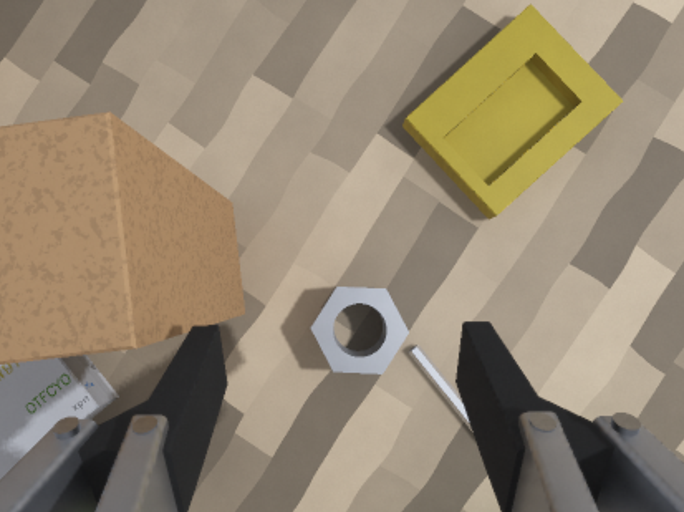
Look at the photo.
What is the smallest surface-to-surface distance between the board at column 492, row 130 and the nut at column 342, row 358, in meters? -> 0.061 m
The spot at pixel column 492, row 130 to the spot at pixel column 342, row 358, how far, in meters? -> 0.131 m
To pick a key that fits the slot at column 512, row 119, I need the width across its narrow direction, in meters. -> 0.031 m
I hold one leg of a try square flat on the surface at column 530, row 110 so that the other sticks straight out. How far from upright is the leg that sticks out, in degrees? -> 0 degrees
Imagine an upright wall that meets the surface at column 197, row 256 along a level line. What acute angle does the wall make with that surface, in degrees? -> 0 degrees
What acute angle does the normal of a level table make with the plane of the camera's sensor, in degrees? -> 87 degrees
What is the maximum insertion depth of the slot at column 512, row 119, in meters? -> 0.007 m
